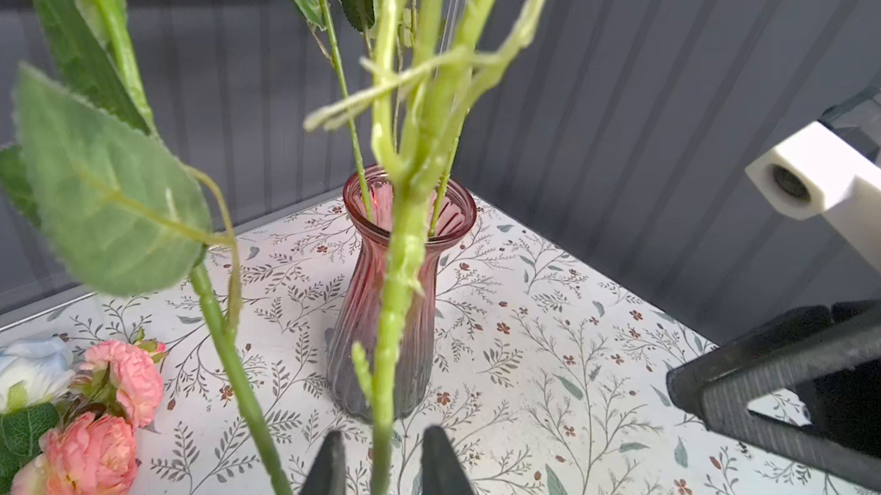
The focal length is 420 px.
Would shifting the gripper to the right, as the camera sees it, shrink its sideways misalignment with the pink rose @ (78, 479)?
No
Suppose the right side of the image were blacked out. Would the pink rose @ (78, 479) be hidden?
No
Sorting the white rose @ (16, 376) and the pink rose @ (78, 479) by pixel row counted from the top, smallest first, which ends up first in the list: the pink rose @ (78, 479) or the white rose @ (16, 376)?
The white rose
